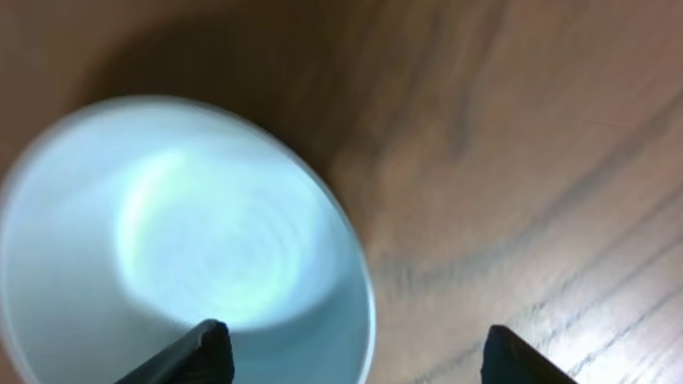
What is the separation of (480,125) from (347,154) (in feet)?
0.154

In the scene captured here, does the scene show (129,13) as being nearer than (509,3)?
No

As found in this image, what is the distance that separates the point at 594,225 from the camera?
15.7 centimetres

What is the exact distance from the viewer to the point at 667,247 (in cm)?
15.4

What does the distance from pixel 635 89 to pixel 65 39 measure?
0.203 meters

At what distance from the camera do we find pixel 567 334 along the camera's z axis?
16.6 centimetres

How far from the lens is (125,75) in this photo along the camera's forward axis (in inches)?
6.89

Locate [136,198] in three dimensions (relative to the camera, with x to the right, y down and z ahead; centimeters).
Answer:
(-7.9, 0.3, 18.2)

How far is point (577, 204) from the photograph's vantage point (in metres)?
0.156

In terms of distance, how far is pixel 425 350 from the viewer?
176 mm

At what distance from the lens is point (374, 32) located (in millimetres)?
157

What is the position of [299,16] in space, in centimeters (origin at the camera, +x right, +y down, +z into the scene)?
(-1.4, -6.0, 16.0)

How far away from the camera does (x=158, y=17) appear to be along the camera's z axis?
6.64 inches

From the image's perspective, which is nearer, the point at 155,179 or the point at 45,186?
the point at 45,186

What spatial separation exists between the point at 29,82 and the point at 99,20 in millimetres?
39

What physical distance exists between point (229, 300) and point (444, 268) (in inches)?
3.32

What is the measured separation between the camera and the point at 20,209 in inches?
5.98

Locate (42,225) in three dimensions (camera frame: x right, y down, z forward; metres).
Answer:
(-0.103, 0.012, 0.160)

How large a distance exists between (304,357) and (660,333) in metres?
0.126

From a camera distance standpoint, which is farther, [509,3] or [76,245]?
[76,245]

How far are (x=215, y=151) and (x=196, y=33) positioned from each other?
0.042 meters
